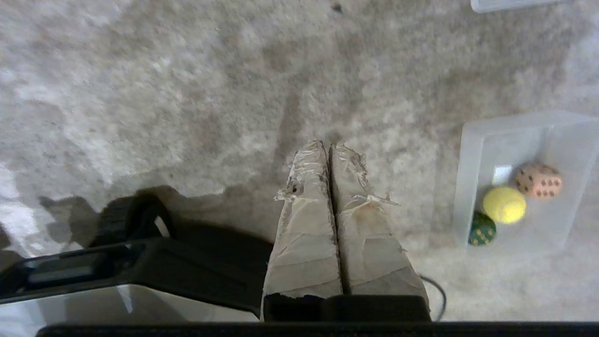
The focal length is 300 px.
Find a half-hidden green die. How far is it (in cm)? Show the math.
Pixel: (481, 229)
Edges: (480, 246), (486, 214)
Span in pixels = √((486 − 480)² + (246 − 214)²) = 33 px
True span ≈ 6.1 cm
Distance from the camera = focal length × true span ÷ span in pixels = 300 × 6.1 ÷ 33 = 55.5 cm
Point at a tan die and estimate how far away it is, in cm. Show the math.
Pixel: (539, 179)
Edges: (532, 197), (545, 164)
Span in pixels = √((545 − 532)² + (197 − 164)²) = 35 px
True span ≈ 6.4 cm
Distance from the camera = focal length × true span ÷ span in pixels = 300 × 6.4 ÷ 35 = 54.9 cm
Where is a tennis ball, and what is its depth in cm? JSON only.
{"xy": [504, 205], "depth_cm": 53.6}
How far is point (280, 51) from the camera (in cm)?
46.1
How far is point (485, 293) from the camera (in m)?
0.73
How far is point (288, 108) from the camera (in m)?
0.50
